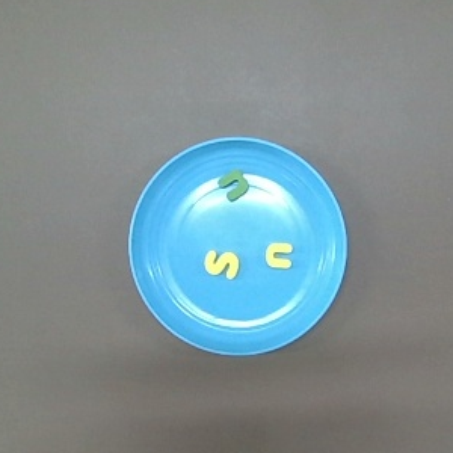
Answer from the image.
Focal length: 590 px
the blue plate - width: 199 millimeters
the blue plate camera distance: 547 millimeters
